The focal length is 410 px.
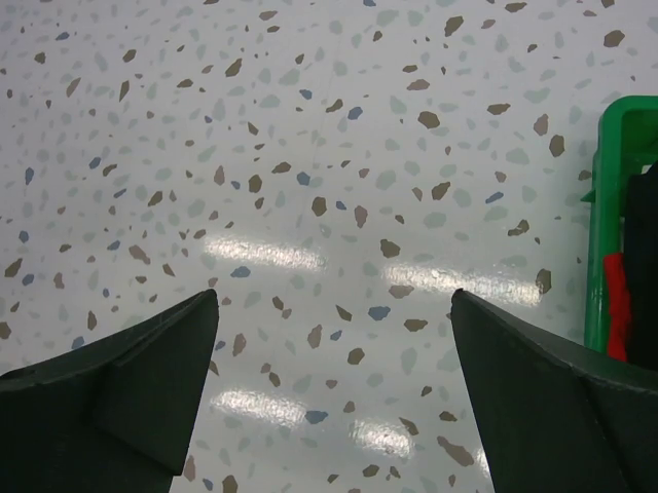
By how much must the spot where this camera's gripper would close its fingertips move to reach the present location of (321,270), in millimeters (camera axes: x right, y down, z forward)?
(-13, -2, 218)

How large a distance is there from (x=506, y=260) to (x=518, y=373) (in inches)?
10.22

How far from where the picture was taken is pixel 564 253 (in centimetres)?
32.7

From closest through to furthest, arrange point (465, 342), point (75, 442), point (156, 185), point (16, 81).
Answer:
point (75, 442) < point (465, 342) < point (156, 185) < point (16, 81)

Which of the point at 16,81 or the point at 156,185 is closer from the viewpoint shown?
the point at 156,185

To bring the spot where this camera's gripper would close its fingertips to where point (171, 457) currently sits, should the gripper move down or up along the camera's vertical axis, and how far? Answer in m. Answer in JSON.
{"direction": "down", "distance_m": 0.037}

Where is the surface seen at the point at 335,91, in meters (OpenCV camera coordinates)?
(-0.002, -0.160, 0.402)

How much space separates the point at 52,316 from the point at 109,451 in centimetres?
42.1

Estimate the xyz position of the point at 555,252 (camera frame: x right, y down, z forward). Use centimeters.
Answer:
(17.9, -0.1, 32.9)

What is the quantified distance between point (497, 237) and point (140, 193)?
0.357 meters

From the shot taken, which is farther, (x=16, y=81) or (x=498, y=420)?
(x=16, y=81)

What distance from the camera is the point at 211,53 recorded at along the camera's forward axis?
444mm

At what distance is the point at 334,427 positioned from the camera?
13.26 inches

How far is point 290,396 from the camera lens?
0.350 meters

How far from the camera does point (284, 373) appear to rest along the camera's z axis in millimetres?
355

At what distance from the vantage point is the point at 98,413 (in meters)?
0.075

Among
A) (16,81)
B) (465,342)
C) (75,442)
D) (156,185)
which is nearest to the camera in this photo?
(75,442)

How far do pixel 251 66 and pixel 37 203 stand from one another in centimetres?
28.7

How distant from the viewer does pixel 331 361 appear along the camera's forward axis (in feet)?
1.144

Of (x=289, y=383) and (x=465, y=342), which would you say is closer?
(x=465, y=342)

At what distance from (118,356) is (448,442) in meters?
0.296

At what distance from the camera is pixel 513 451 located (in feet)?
0.324

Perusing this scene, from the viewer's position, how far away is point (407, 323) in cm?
34.2

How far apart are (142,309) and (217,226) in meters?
0.111

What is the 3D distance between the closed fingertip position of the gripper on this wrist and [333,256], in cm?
21.8

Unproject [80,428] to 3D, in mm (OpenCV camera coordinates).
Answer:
(-45, 31, 70)

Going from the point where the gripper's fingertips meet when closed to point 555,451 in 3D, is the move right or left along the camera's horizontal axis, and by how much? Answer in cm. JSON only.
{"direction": "right", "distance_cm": 4.5}
